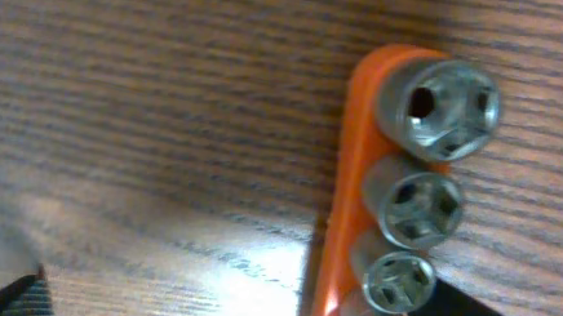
In gripper coordinates, the offset from the fingertips to the orange socket rail at pixel (366, 146) is 2.5 cm right, 3.9 cm up and 0.4 cm back.
